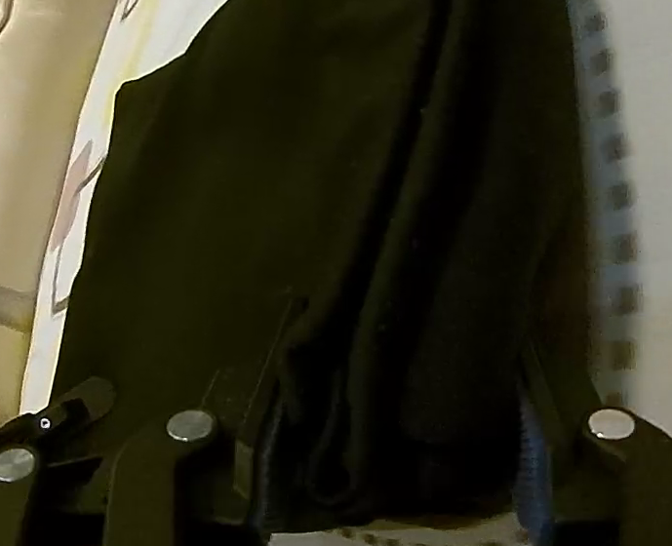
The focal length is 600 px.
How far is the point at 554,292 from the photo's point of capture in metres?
0.133

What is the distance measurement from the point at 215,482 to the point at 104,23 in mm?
1388

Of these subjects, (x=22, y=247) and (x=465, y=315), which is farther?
(x=22, y=247)

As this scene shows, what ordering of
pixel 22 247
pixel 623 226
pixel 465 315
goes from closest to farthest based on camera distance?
pixel 465 315 → pixel 623 226 → pixel 22 247

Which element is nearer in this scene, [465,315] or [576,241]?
[465,315]

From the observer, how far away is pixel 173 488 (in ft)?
0.227

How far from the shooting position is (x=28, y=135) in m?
1.104

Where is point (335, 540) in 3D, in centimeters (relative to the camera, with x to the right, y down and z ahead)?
(-0.2, 9.0, 18.7)

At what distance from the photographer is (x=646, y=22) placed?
0.122 m

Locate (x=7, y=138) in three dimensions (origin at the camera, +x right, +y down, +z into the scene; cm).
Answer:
(-68.3, -24.1, 108.3)

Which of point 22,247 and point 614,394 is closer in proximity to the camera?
point 614,394

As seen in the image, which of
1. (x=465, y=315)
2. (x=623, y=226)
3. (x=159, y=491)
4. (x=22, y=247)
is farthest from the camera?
(x=22, y=247)

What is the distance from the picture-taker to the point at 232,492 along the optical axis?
7.4 centimetres

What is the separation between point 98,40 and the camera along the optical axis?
1211 mm

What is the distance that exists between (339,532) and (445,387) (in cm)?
11.3

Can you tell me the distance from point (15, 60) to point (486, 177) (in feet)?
4.358

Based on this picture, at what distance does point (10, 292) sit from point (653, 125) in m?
1.138

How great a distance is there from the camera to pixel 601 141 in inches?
5.13

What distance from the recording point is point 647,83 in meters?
0.121

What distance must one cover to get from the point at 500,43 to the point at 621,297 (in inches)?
2.37

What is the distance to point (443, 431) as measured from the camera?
95 mm

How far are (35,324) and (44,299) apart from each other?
67 mm

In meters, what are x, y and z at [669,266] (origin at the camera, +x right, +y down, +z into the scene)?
(0.068, 0.001, 0.110)
